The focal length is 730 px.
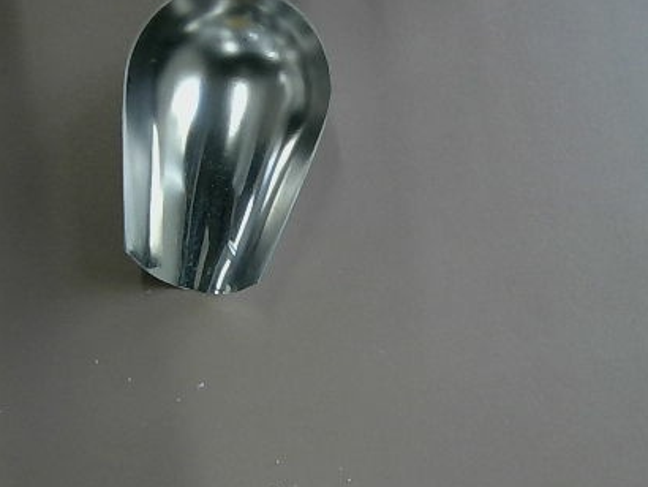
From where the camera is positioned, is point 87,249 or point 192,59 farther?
point 87,249

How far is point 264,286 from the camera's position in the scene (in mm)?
373

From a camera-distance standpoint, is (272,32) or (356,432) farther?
(356,432)

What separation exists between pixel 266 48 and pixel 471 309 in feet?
0.545

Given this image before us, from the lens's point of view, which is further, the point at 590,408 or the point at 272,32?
the point at 590,408

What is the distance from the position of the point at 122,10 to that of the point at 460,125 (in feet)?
0.617

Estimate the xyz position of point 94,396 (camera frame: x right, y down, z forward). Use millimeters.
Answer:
(-116, 77, 365)

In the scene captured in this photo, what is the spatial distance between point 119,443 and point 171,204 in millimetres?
123

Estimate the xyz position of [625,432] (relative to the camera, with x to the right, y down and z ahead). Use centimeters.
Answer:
(15.2, 9.5, 37.5)

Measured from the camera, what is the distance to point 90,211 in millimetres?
373

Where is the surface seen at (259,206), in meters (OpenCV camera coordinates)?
(-0.031, -0.018, 0.352)

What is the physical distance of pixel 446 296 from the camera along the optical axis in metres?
0.377

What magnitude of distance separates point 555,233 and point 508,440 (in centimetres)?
10.8

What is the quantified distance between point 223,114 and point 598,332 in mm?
219

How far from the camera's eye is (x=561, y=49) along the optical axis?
15.34 inches

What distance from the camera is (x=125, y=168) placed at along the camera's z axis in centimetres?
34.5

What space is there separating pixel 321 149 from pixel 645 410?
0.212 m

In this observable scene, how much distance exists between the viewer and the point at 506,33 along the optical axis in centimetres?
38.9

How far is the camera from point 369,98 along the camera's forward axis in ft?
1.258

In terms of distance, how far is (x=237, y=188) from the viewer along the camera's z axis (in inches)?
13.91

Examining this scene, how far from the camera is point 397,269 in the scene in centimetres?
37.7
